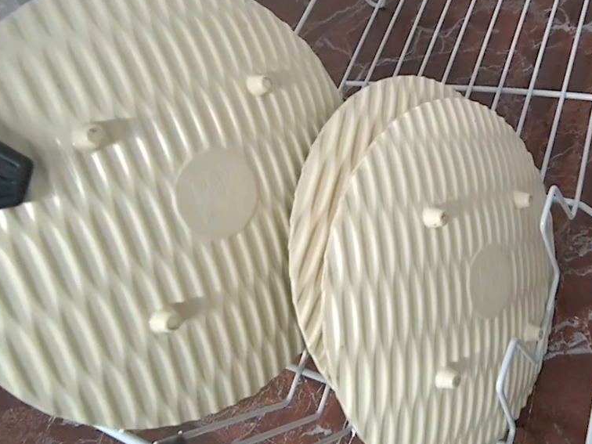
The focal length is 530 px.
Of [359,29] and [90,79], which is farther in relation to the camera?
[359,29]

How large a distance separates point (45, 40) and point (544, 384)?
297 millimetres

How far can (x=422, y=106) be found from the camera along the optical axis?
0.251 meters

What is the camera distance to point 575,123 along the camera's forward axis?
0.360m

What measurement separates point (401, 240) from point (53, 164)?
0.132 meters

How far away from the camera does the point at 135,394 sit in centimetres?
23.3

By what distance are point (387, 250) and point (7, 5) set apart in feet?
2.401

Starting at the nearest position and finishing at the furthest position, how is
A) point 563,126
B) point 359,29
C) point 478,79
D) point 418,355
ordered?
point 418,355 < point 563,126 < point 478,79 < point 359,29

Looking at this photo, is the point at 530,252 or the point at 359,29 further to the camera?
the point at 359,29

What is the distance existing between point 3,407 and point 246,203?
422 mm

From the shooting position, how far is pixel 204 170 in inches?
9.06

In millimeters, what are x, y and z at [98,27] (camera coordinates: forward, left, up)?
(223, 71, 70)

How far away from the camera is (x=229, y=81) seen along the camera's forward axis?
0.238m

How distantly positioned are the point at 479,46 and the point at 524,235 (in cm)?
23.1

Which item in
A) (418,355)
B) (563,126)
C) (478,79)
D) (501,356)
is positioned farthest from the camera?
(478,79)

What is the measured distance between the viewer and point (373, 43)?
52.0 centimetres

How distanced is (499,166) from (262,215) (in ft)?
0.417

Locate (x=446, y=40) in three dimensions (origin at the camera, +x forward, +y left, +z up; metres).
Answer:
(0.469, -0.139, 0.159)

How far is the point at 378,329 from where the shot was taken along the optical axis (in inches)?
9.16

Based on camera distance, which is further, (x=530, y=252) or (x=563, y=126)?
(x=563, y=126)

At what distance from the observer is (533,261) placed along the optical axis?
0.283 m

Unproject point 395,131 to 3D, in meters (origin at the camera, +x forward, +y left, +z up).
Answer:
(0.242, -0.046, 0.039)

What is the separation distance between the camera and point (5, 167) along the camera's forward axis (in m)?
0.204
